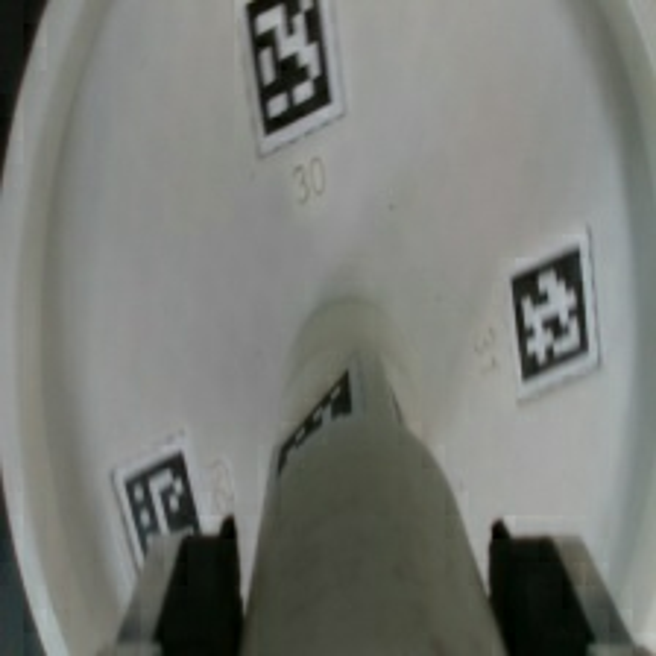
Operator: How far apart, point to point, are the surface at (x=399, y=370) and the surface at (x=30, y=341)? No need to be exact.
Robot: About 11 cm, straight-line.
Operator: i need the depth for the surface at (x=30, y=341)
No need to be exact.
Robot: About 13 cm from the camera.
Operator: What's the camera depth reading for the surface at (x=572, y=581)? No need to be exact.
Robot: It's roughly 7 cm from the lens.
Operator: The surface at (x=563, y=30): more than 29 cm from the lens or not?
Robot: nope
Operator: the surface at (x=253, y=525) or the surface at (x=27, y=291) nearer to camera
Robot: That's the surface at (x=27, y=291).
